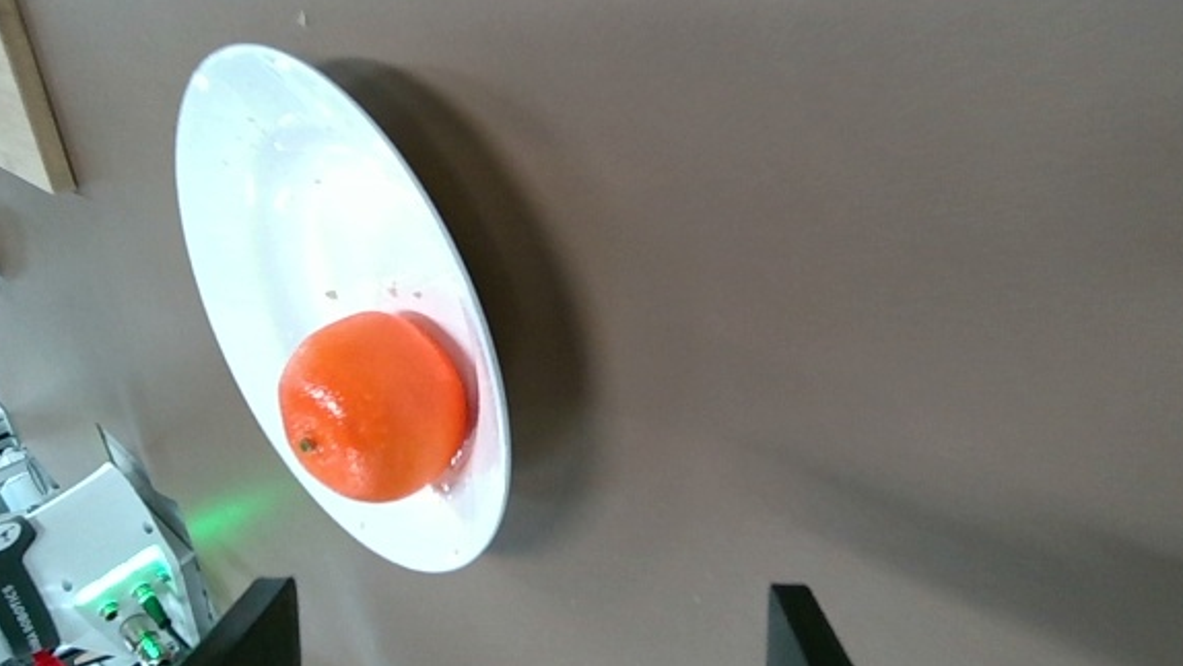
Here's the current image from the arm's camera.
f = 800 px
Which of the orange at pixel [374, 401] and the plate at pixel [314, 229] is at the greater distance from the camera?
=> The plate
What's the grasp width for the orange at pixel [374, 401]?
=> 0.068 metres
